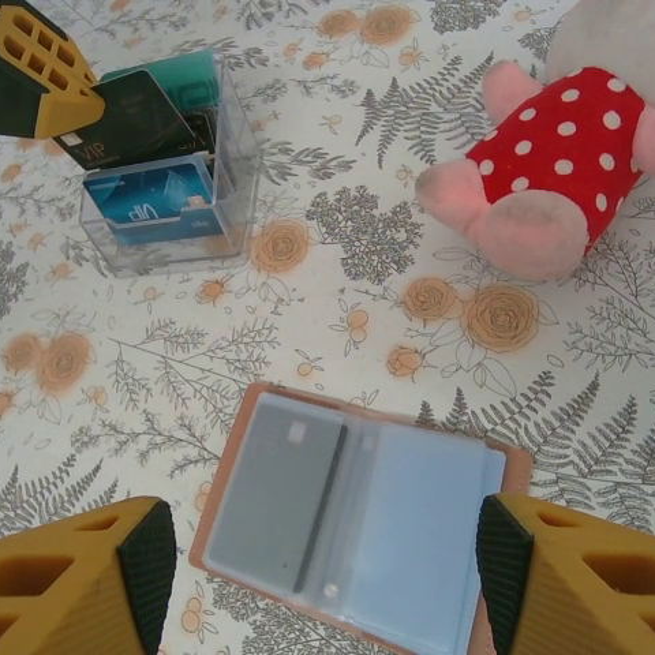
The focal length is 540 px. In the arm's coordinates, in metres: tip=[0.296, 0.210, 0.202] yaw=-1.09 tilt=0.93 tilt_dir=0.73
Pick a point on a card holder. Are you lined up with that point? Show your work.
Card holder: pixel (341, 515)
Going straight down, the gripper lands at: (448, 553)
Offset right in the image ≈ -0.051 m
Offset up in the image ≈ 0.019 m
Image right, in the arm's axes = (cos(yaw), sin(yaw)) = (cos(-1.09), sin(-1.09)) = (0.462, -0.887)
Image up, in the arm's axes = (-sin(yaw), cos(yaw)) = (0.887, 0.462)
Move = offset right × image right + offset up × image up = -0.051 × (0.462, -0.887) + 0.019 × (0.887, 0.462) = (-0.007, 0.054) m
Target = tip + move = (0.296, 0.210) + (-0.007, 0.054) = (0.289, 0.264) m
Distance to move = √((-0.007)² + 0.054²) = 0.054 m
Lined up (within 0.02 m)? 0.054 ≥ 0.02, so no
